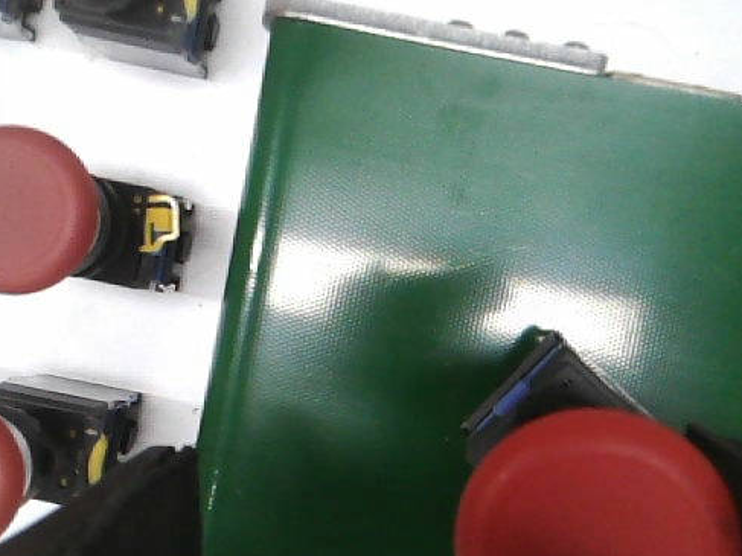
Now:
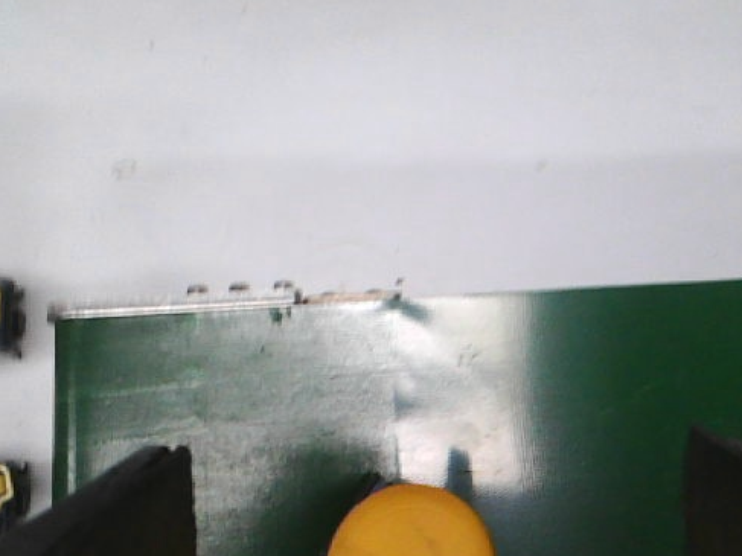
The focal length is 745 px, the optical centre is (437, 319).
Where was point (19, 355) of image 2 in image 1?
[205, 72]
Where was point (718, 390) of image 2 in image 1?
out of view
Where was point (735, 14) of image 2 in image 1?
out of view
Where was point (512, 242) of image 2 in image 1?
out of view
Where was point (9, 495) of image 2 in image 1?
[174, 236]
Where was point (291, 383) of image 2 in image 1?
[562, 186]
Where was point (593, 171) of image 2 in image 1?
out of view
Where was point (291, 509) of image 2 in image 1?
[520, 352]
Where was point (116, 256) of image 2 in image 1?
out of view
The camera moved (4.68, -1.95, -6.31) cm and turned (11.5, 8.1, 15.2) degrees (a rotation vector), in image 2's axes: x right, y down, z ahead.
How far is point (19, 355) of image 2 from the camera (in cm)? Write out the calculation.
In image 1: (205, 72)
Lens distortion: small
Corrected for the turn = (205, 72) rotated by (-11.5, -8.1, -15.2) degrees = (56, 302)
Parallax in y = 302 − 355 = -53 px
Pixels from centre = 302 − 319 = -17 px
Depth = (focal length × move down − pixels from centre × move ahead) / parallax = (745 × (-1.95) − (-17) × (-6.31)) / (-53) = (-1452.75 − 107.27) / (-53) = -1560.02 / (-53) = 29.4 cm
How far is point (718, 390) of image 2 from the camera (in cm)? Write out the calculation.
In image 1: out of view, so can't triangulate
Estimated depth ≈ 25.6 cm
